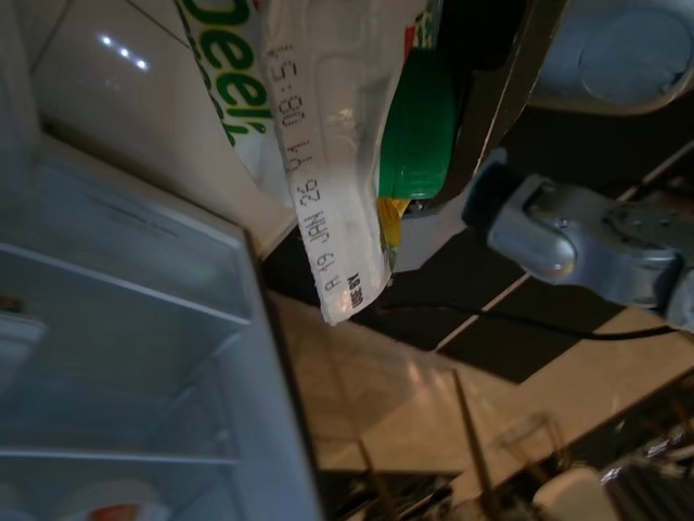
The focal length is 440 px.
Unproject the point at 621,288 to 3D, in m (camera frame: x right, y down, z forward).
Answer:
(0.189, 0.023, 0.302)

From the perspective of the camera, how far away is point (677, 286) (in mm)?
274

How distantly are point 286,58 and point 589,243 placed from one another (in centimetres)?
30.5

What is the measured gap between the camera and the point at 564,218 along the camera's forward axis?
0.333 metres

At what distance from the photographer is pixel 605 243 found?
307 millimetres

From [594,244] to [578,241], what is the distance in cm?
1.2

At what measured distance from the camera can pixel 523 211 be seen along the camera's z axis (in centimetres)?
35.2

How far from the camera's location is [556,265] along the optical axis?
1.107 feet

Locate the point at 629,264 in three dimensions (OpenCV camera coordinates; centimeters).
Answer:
(18.9, 0.6, 29.3)

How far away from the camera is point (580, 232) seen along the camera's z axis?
0.323 meters

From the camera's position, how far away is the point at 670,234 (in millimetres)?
286

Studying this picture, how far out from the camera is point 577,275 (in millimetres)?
331
